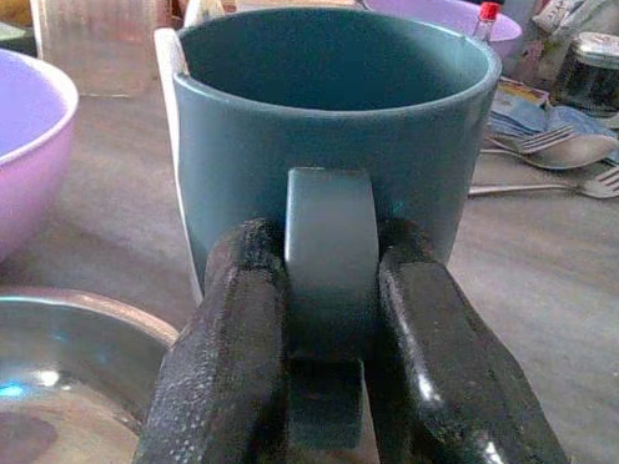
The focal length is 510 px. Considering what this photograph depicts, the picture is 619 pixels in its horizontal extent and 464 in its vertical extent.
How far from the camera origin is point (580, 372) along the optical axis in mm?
185

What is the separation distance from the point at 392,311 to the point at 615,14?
49.8 centimetres

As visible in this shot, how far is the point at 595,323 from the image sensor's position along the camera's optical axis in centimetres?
20.9

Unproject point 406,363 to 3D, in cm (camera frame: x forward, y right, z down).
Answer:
(6.2, 1.1, 1.6)

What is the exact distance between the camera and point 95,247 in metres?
0.20

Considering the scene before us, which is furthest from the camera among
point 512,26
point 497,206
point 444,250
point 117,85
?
point 512,26

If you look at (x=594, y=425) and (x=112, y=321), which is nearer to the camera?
(x=112, y=321)

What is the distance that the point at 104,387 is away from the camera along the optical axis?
13.8 cm

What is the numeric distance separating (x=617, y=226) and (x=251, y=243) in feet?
0.88

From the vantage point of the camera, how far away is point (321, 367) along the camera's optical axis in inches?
3.15

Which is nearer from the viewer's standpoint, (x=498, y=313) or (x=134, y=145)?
(x=498, y=313)

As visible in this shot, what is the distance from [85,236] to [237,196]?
0.14 m

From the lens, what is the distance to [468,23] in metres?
0.46

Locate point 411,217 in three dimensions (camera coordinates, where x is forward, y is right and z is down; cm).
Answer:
(10.2, 2.0, -0.3)

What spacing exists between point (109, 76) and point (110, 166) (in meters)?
0.11

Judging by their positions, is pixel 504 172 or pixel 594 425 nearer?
pixel 594 425

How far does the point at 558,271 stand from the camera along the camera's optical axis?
0.779 ft

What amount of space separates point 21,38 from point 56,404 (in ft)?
1.10

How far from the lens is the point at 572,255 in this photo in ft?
0.83

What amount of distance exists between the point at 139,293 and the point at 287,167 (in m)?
0.12

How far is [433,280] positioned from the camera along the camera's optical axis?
7.3cm

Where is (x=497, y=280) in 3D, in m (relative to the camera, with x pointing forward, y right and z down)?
(0.224, 0.081, 0.021)

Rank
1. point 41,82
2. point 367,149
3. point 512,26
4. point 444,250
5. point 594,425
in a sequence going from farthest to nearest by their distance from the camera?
1. point 512,26
2. point 41,82
3. point 594,425
4. point 444,250
5. point 367,149
